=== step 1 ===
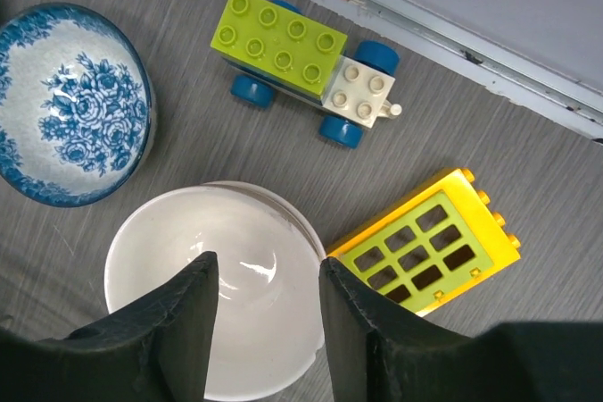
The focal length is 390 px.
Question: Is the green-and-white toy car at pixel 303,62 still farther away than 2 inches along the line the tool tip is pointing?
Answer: yes

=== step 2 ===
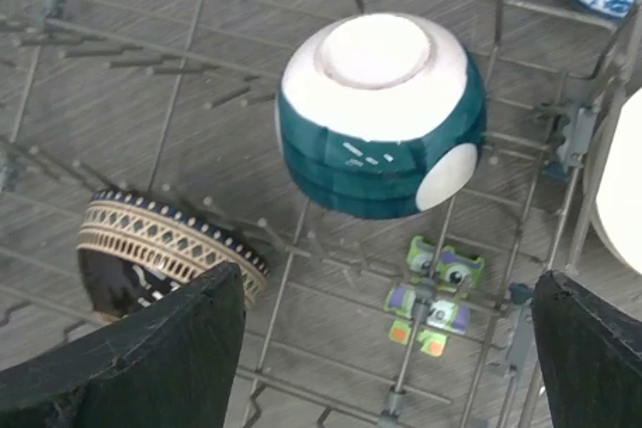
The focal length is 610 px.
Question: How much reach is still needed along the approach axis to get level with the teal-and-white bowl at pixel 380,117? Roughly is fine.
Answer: about 5 inches

